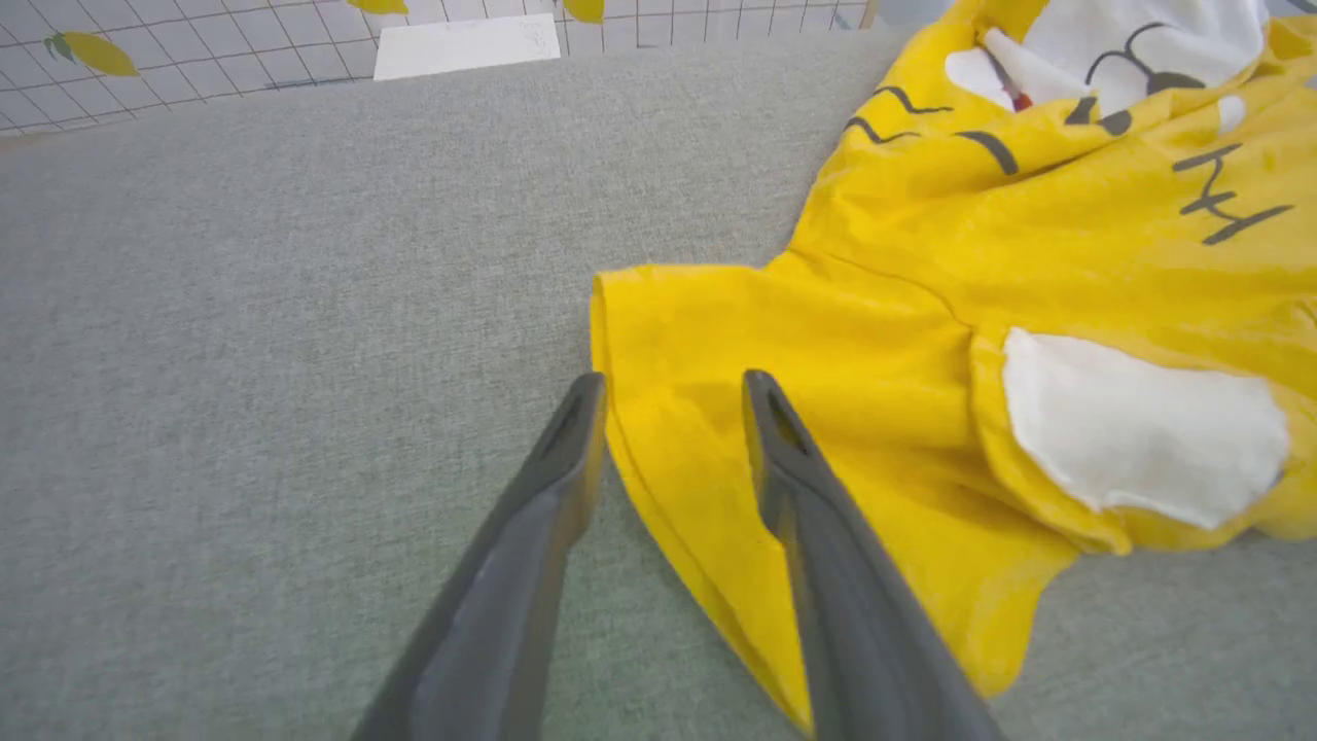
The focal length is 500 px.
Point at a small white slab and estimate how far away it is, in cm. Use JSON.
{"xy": [436, 47], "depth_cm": 60.0}
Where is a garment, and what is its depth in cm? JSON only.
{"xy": [1026, 317], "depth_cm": 14.9}
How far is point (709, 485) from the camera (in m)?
0.122
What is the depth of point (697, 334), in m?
0.140
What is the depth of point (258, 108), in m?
0.201
